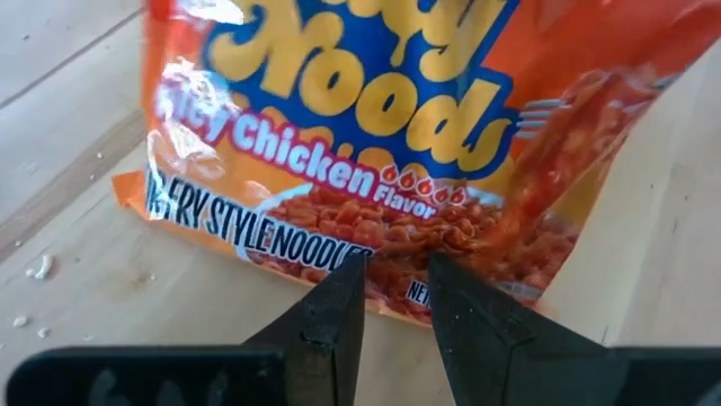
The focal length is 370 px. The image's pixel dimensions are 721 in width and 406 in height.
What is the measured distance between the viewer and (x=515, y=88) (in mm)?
81

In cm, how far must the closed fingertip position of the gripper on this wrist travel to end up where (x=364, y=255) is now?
1.5

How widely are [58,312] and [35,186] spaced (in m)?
0.041

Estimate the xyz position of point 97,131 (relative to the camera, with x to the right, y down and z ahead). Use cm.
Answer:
(-8.9, -2.5, 12.1)

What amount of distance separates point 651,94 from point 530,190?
32mm

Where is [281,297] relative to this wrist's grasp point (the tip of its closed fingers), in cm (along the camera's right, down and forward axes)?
(-3.5, 0.9, 0.2)

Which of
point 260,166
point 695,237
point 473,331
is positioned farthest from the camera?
point 695,237

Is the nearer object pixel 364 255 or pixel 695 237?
pixel 364 255

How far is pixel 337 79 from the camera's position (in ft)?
0.270

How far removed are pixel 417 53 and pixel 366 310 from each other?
75mm

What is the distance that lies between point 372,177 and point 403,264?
0.027 m

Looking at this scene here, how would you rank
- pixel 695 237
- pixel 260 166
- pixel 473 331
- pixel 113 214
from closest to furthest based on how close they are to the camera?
pixel 473 331 → pixel 260 166 → pixel 113 214 → pixel 695 237

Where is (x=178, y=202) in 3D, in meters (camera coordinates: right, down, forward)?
(-0.050, -0.001, 0.099)

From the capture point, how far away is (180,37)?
82 millimetres

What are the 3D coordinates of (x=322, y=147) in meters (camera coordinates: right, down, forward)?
(-0.010, -0.014, 0.088)

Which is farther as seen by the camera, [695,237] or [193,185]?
[695,237]

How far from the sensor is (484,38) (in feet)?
0.253

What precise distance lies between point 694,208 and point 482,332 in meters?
0.139

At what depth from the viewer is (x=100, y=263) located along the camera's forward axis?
10.7 cm

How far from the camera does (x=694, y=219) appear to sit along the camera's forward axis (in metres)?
0.145

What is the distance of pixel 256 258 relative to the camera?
104mm

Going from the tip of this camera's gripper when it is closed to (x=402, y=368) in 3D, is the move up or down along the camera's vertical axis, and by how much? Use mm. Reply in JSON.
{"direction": "down", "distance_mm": 29}

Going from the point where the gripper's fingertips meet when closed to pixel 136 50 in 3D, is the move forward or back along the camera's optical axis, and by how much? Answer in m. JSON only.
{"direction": "forward", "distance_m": 0.025}

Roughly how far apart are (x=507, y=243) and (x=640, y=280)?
7.4 cm

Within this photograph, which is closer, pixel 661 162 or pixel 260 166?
pixel 260 166

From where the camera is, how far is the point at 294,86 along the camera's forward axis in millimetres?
84

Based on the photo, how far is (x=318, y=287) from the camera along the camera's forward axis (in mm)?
82
